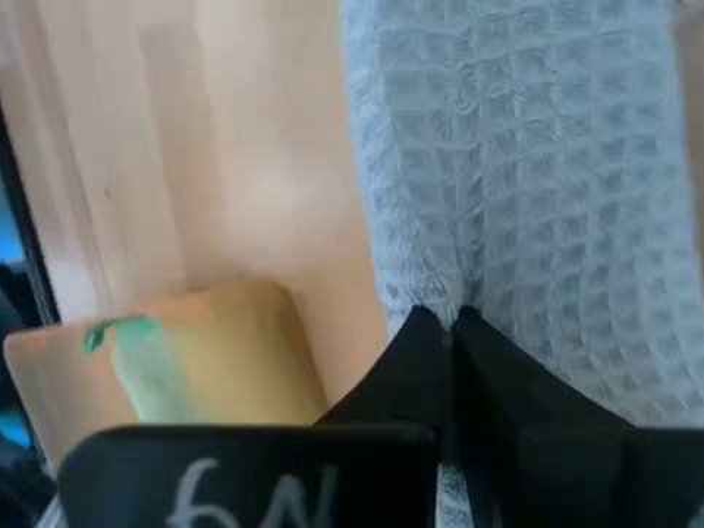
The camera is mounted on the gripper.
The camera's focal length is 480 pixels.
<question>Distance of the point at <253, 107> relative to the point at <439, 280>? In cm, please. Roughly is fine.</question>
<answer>14cm</answer>
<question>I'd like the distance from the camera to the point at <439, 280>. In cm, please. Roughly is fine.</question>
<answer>10cm</answer>
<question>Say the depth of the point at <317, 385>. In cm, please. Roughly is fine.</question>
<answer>23cm</answer>
